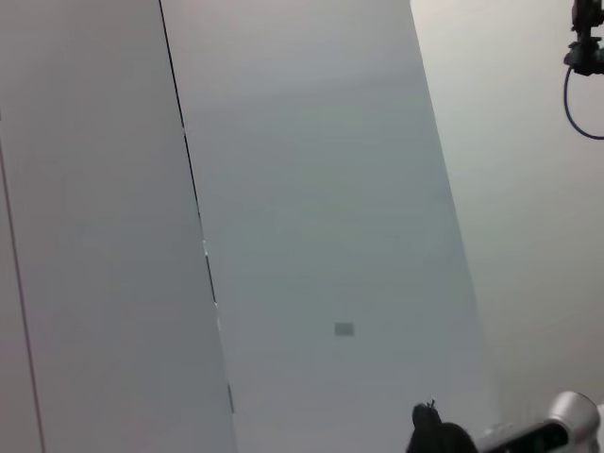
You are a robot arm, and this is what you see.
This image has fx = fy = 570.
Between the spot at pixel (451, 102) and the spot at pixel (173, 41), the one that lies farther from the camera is the spot at pixel (451, 102).
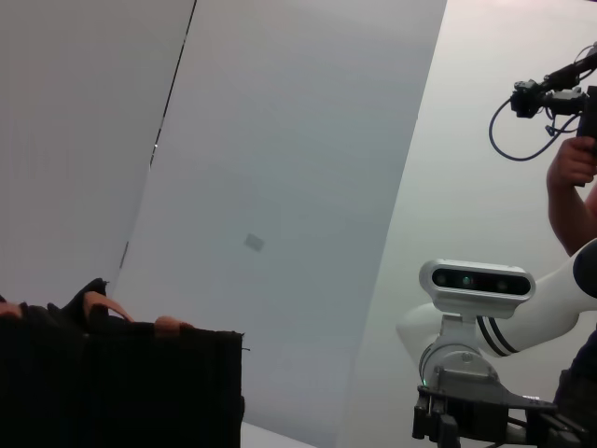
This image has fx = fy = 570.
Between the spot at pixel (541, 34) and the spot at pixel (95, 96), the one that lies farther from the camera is the spot at pixel (541, 34).
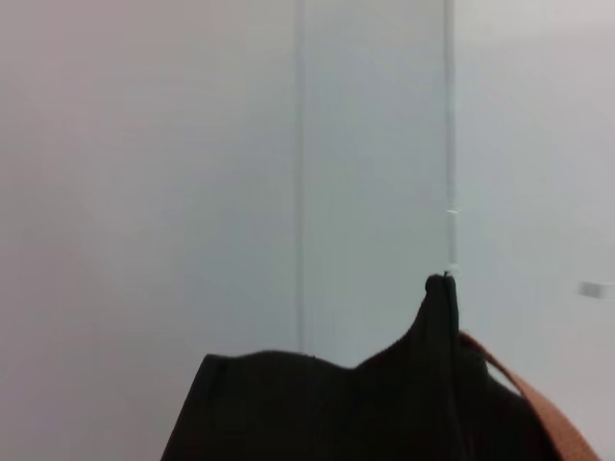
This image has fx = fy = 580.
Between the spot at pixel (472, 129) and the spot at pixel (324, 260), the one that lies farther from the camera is the spot at pixel (472, 129).
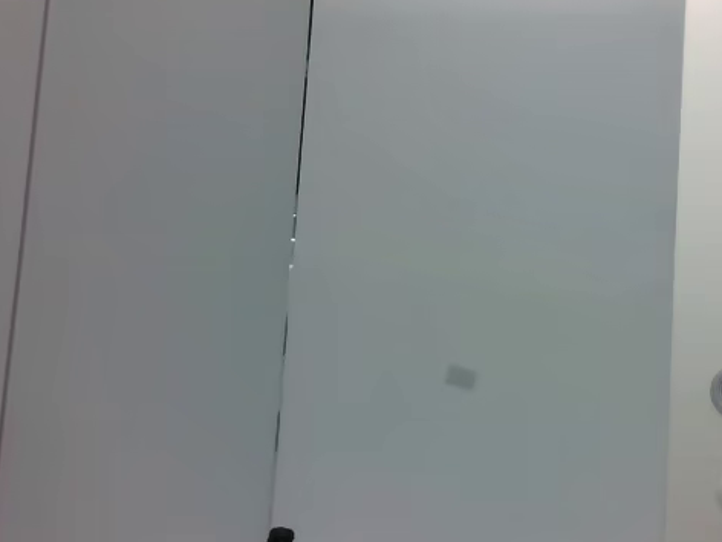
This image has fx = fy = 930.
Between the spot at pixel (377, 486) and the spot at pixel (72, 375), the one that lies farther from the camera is the spot at pixel (377, 486).
